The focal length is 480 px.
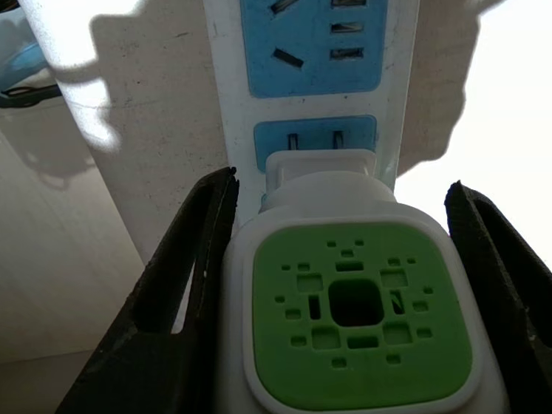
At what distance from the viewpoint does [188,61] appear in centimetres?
15.4

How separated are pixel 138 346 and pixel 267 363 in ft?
0.065

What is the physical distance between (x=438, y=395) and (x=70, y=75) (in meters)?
0.146

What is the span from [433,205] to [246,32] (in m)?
0.117

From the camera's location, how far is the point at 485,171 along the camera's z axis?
0.633ft

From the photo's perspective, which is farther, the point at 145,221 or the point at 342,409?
the point at 145,221

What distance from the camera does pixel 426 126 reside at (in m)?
0.177

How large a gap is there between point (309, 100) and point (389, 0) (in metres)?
0.034

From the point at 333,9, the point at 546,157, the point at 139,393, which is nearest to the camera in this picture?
the point at 139,393

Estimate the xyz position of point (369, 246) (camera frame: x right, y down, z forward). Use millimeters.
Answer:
(17, 7, 87)

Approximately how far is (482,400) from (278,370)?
32 mm

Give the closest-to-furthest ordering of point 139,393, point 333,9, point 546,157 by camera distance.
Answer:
point 139,393
point 333,9
point 546,157

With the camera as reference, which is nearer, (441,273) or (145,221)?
(441,273)

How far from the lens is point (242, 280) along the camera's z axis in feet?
0.278

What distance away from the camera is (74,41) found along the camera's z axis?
152mm

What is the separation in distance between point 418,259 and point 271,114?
74 millimetres

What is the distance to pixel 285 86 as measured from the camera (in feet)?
0.451

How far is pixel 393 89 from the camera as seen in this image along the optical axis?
0.140m

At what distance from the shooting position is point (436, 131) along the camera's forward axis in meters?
0.179

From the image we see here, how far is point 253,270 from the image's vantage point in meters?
0.085

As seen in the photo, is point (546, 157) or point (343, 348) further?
point (546, 157)

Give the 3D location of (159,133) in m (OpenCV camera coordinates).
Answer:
(-0.041, -0.026, 0.172)

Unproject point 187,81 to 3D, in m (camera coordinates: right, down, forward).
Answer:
(-0.029, -0.041, 0.159)
